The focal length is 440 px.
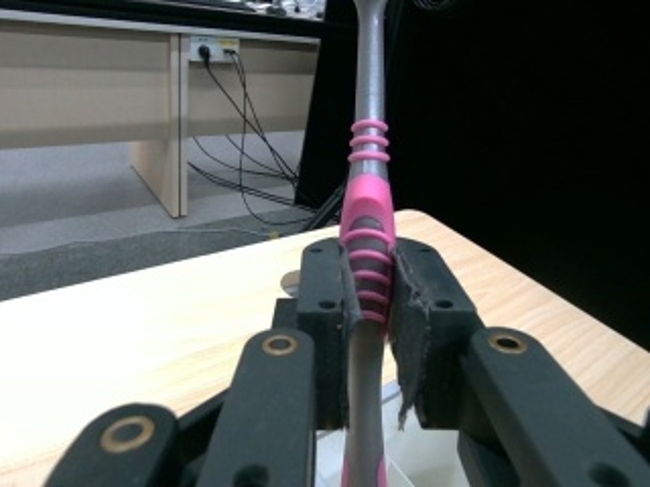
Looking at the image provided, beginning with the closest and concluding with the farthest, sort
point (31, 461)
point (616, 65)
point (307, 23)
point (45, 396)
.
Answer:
1. point (31, 461)
2. point (45, 396)
3. point (616, 65)
4. point (307, 23)

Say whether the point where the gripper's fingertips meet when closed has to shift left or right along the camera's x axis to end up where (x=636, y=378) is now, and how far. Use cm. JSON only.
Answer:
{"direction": "right", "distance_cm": 27.6}

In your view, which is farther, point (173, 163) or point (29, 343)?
point (173, 163)

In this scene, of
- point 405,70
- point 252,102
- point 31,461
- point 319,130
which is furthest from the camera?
point 252,102

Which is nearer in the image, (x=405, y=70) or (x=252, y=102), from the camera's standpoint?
(x=405, y=70)

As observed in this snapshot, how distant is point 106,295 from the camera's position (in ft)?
1.23

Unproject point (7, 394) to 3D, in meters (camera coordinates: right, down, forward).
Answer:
(-0.203, 0.097, 0.283)

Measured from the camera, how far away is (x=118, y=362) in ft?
1.04

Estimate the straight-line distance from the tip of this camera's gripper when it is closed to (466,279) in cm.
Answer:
40.2

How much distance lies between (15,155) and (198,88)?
1.04 m

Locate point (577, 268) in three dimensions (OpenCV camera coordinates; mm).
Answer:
(503, 50, 866)

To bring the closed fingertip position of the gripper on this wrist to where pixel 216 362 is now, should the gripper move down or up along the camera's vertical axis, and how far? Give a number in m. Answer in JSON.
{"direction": "down", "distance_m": 0.082}

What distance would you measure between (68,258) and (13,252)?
0.16 m

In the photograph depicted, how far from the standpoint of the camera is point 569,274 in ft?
2.90

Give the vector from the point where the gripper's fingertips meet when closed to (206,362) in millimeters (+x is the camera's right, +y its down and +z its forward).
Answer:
(-101, 82, 220)

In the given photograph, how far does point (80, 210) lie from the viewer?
163.2cm

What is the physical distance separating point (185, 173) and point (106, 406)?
1.39m

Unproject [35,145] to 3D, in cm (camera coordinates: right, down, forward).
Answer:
(-83.6, -28.5, 127.6)

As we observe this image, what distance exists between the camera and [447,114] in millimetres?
1073

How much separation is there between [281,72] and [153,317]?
1377 millimetres

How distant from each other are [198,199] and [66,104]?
0.65 metres

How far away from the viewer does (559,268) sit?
2.945 feet

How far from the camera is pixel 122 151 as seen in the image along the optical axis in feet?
6.78

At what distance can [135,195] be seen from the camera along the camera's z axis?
1784mm

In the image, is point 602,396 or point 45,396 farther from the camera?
point 602,396

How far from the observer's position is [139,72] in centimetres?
131.3

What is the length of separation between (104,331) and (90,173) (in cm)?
177.9
